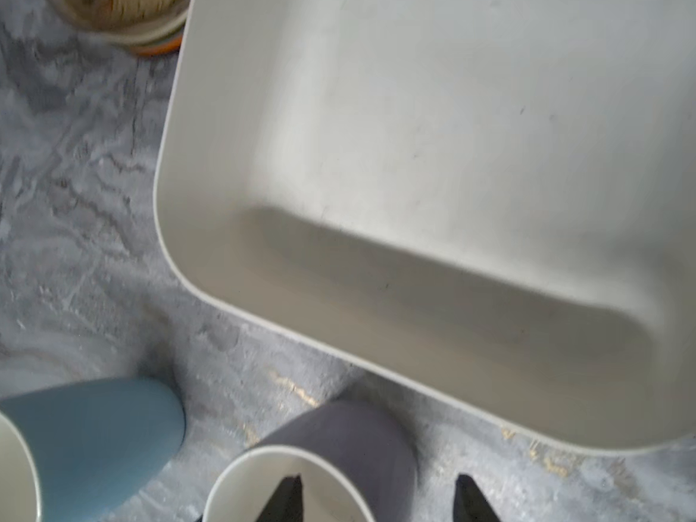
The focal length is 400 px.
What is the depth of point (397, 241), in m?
0.238
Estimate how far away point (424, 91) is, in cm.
23.3
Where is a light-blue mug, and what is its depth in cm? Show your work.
Pixel: (41, 458)
Opposite edges: (12, 397), (95, 521)
Span in the image = √((95 − 12)² + (521 − 397)²) = 149 px
Physical span ≈ 7.7 cm
Distance from the camera = focal length × physical span ÷ span in the image = 400 × 7.7 ÷ 149 = 20.7 cm
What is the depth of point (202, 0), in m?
0.195
